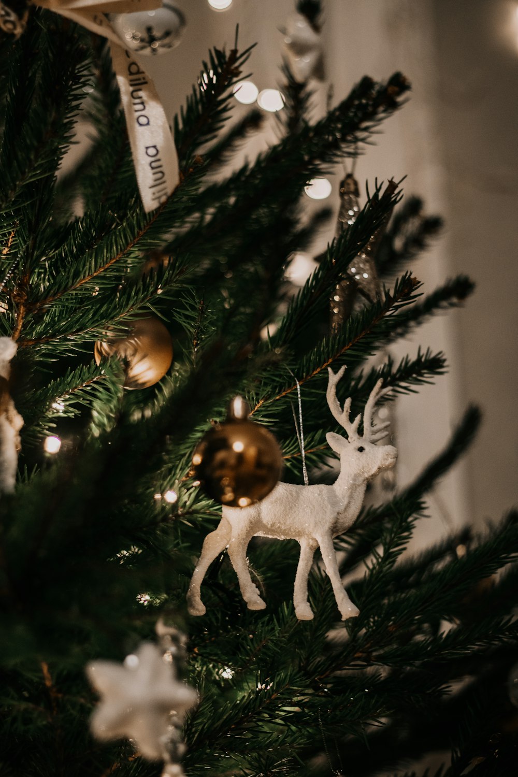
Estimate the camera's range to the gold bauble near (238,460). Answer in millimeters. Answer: roughly 379 millimeters
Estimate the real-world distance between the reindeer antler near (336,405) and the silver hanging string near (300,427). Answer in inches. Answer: roughly 0.9 inches
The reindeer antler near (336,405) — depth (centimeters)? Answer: roughly 46.8 centimeters
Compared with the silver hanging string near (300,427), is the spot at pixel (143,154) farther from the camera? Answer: no
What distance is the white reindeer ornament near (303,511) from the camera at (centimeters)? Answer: roughly 44.3 centimeters
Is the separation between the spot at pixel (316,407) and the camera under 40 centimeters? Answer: no
